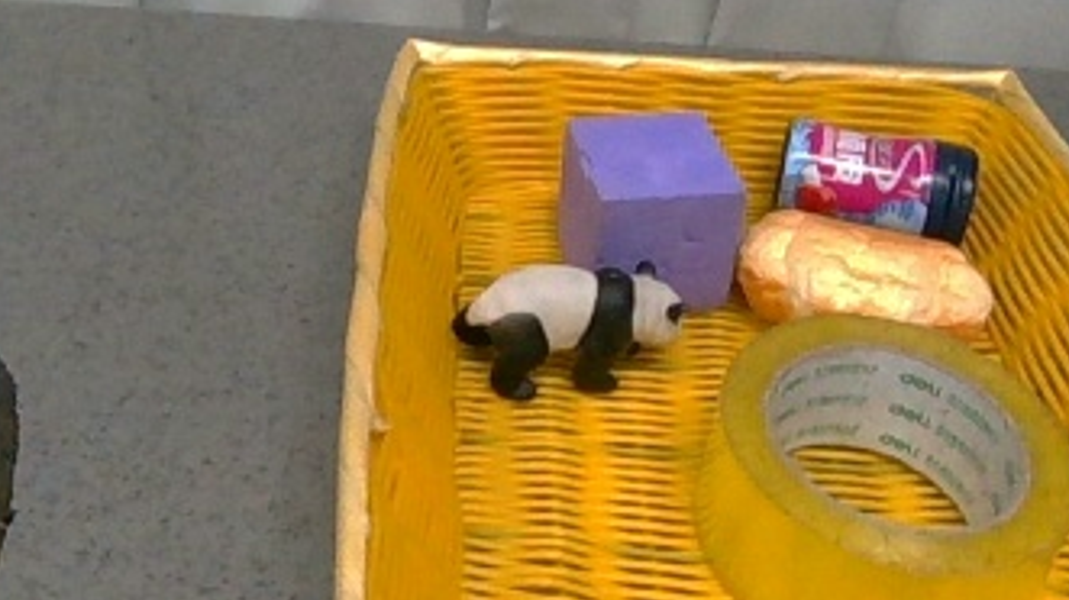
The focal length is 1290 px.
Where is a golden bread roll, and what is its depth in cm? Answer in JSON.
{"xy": [805, 266], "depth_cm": 48.8}
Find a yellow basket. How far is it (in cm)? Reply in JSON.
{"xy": [498, 524], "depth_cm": 43.2}
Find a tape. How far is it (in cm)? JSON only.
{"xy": [880, 591], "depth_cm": 37.1}
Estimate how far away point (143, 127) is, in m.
0.637
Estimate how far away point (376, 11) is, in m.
0.733
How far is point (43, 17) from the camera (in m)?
0.724
